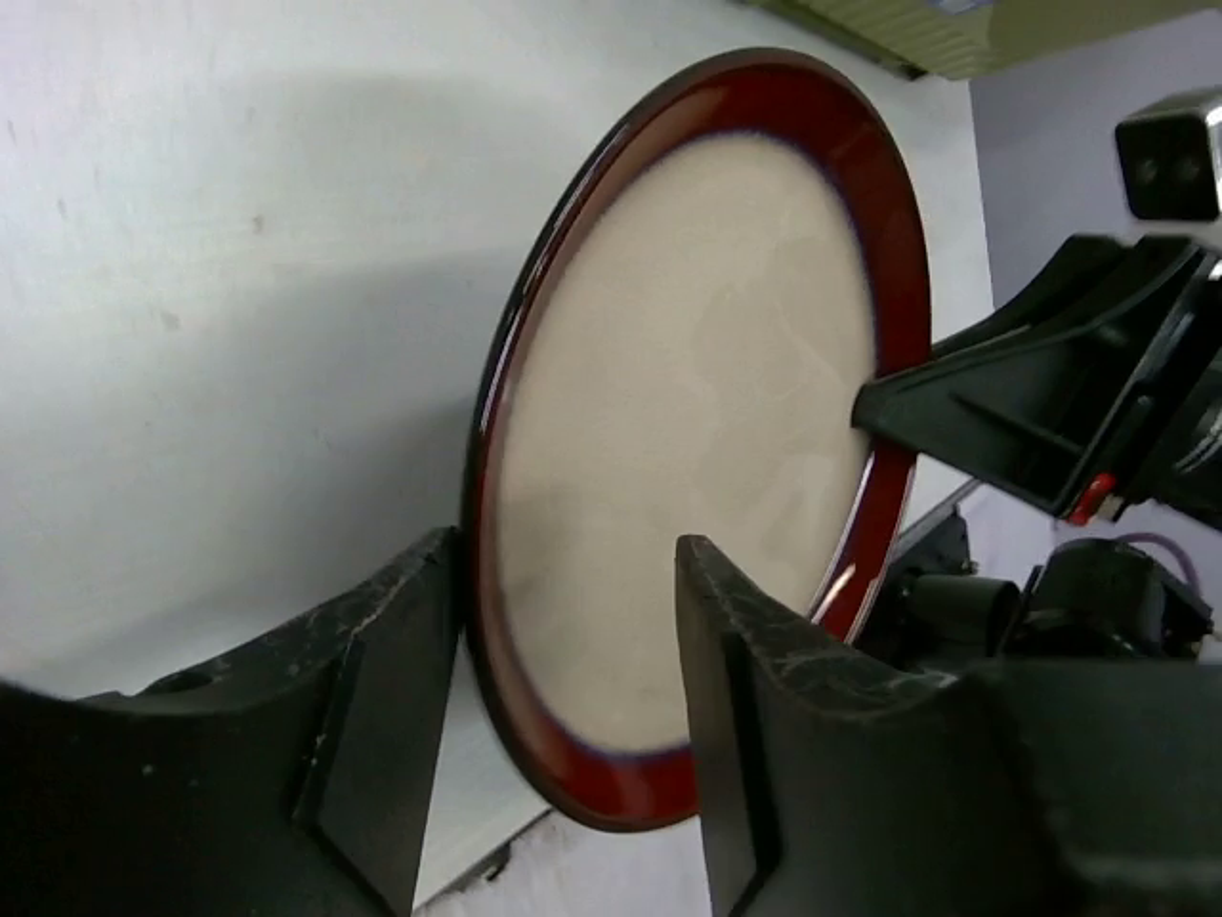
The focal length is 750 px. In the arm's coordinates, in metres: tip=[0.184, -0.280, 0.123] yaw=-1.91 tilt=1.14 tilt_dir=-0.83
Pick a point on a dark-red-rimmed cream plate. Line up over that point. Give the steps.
Dark-red-rimmed cream plate: pixel (722, 276)
Spot straight below the gripper: (519, 546)
Error right in the picture ≈ 0.054 m
Error up in the picture ≈ 0.067 m
Picture right, in the arm's axes = (cos(yaw), sin(yaw)) = (cos(-1.91), sin(-1.91)) = (-0.333, -0.943)
Picture up, in the arm's axes = (-sin(yaw), cos(yaw)) = (0.943, -0.333)
Move = error right × picture right + error up × picture up = 0.054 × (-0.333, -0.943) + 0.067 × (0.943, -0.333) = (0.045, -0.073) m
Target = tip + move = (0.184, -0.280) + (0.045, -0.073) = (0.229, -0.353) m
Length of the move = √(0.045² + (-0.073)²) = 0.086 m
Lined up before the move (within 0.02 m)? 0.086 ≥ 0.02, so no
